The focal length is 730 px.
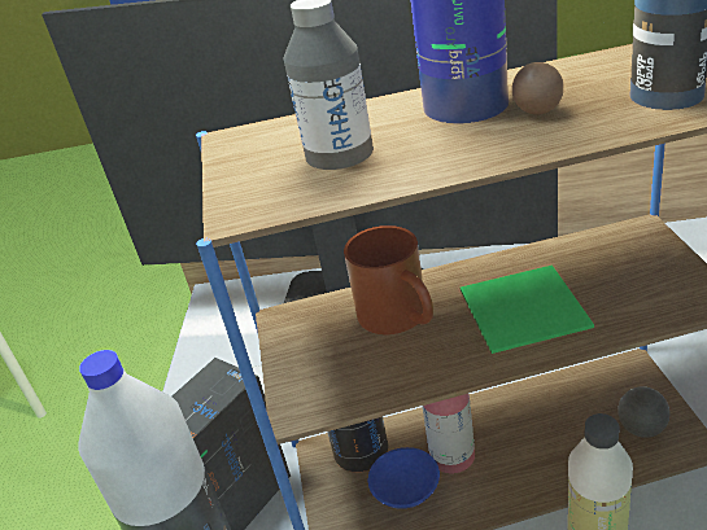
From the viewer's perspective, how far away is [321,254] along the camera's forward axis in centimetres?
103.3

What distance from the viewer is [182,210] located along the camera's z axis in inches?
41.39

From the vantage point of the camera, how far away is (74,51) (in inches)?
36.50

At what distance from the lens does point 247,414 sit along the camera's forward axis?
0.786 meters

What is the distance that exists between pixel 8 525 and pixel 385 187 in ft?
6.089

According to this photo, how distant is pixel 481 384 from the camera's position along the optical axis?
653 millimetres

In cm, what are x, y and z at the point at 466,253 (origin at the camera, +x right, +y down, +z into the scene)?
(18.4, -1.9, 118.5)

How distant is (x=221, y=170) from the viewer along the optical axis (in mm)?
609

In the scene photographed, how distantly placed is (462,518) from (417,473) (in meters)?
0.077

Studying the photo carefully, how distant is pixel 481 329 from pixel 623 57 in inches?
11.55

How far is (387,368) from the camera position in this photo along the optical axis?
690 millimetres

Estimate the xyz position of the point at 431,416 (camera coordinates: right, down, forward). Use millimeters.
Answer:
(84, 164, 791)

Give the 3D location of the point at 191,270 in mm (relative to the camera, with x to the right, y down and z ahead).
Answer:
(-264, 8, 1220)

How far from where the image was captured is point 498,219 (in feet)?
3.250

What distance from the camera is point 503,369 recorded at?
66.3 centimetres
